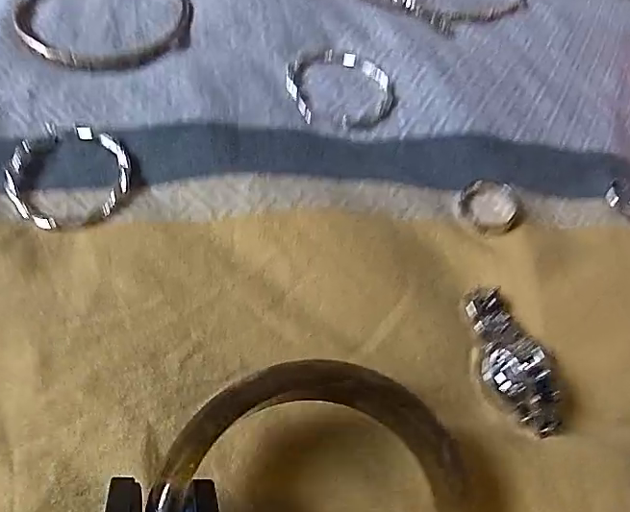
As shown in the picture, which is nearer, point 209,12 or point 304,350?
point 304,350

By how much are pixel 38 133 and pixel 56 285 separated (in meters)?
0.06

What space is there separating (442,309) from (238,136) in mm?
84

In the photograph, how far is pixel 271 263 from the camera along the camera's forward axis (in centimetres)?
16.3

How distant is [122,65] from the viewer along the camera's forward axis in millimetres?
201

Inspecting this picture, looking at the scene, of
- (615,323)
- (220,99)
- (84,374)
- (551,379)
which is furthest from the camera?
(220,99)

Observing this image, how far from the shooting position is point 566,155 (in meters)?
0.22

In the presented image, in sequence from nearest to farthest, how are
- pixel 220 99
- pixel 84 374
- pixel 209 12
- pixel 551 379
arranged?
pixel 84 374
pixel 551 379
pixel 220 99
pixel 209 12

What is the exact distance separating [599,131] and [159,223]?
0.20 m

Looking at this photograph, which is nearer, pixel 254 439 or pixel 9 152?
pixel 254 439

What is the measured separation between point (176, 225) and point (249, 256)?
0.075ft

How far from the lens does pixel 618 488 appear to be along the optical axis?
146 mm

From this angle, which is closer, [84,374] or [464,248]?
[84,374]

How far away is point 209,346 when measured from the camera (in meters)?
0.14

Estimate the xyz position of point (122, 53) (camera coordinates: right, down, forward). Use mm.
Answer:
(-67, -78, 205)

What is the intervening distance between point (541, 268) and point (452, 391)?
5.9 cm

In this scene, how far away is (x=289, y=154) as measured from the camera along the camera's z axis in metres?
0.19

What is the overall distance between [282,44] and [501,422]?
0.515ft

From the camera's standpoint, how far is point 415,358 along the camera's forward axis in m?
0.15

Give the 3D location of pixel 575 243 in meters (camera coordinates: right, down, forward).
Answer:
(0.092, -0.007, 0.195)

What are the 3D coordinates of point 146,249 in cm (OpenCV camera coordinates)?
(-4.5, -0.2, 15.7)

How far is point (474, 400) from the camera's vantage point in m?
0.15

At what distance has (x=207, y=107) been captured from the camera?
0.20 meters
